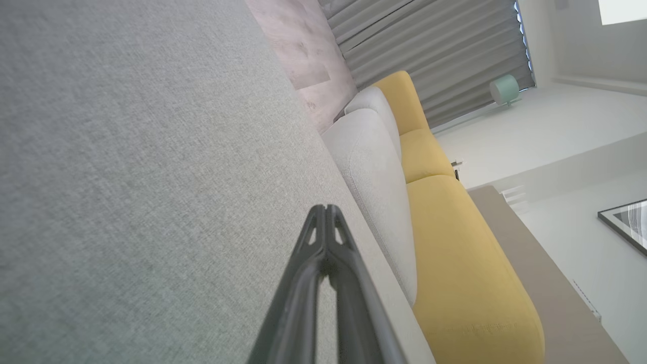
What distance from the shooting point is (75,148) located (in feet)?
0.365

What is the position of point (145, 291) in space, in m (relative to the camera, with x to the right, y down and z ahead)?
(-0.087, 0.049, 0.118)

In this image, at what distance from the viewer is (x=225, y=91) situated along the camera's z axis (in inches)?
8.65

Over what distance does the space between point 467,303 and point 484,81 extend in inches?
129.10

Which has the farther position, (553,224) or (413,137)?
(413,137)

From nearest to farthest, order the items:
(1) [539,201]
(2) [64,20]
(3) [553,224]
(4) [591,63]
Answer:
(2) [64,20] → (3) [553,224] → (1) [539,201] → (4) [591,63]

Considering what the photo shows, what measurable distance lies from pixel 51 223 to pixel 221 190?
0.298ft

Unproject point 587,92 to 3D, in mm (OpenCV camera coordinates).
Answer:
(2509, -952, 2193)

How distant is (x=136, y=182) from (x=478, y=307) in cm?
92.8

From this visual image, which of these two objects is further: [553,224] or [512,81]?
[512,81]

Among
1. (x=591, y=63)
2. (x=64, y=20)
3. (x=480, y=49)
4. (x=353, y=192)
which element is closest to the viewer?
(x=64, y=20)

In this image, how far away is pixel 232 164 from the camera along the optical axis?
0.640 ft

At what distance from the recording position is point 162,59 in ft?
0.563

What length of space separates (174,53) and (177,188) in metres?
0.113

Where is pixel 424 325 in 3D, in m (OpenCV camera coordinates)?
(0.328, 0.434, 0.788)

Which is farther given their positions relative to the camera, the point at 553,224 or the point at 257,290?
the point at 553,224

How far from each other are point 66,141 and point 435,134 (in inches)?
138.20

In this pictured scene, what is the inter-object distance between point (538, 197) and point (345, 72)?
2362 mm

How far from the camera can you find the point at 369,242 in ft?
1.430

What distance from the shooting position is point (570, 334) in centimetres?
81.3

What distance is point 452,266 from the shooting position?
3.032 feet

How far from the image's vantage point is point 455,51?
2977mm

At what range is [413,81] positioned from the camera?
3.225 meters
